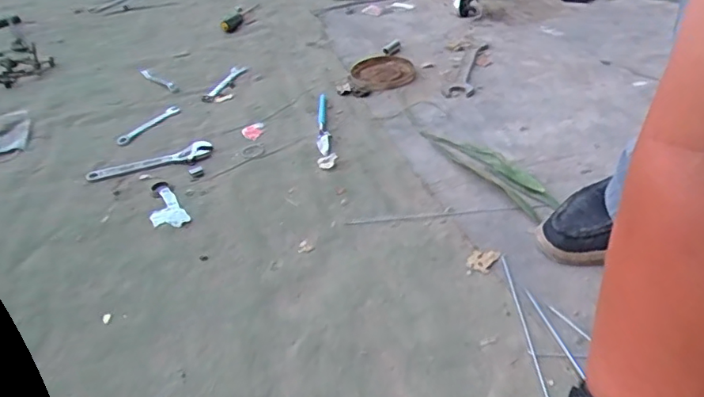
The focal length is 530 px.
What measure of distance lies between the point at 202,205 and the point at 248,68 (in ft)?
1.533

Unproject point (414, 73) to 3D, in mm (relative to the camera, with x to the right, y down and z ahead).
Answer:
(121, -243, 1040)

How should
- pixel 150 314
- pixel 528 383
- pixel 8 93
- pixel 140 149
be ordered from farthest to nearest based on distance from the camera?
pixel 8 93
pixel 140 149
pixel 150 314
pixel 528 383

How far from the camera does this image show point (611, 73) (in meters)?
0.984

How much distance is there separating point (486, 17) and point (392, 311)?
88.7 cm

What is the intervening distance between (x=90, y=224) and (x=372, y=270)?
15.94 inches

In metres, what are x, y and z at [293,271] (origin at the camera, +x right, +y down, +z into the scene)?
(-0.070, 0.088, 0.644)

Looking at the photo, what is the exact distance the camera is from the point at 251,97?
102.5 cm

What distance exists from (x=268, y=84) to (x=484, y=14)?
54.6cm

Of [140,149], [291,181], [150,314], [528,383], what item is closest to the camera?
[528,383]

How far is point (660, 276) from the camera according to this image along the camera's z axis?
0.242 meters

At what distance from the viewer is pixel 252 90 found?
104.8cm

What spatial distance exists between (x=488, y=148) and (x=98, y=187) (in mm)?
594

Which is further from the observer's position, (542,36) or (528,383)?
(542,36)

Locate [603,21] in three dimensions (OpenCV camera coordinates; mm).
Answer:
(547, -383, 1165)

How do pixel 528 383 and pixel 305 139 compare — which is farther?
pixel 305 139

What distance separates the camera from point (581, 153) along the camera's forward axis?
78.9 centimetres

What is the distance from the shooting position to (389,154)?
83.6 centimetres

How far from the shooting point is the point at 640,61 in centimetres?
102.2

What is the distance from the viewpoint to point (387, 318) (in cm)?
56.7

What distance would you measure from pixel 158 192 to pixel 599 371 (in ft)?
2.164

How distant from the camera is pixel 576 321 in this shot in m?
0.546
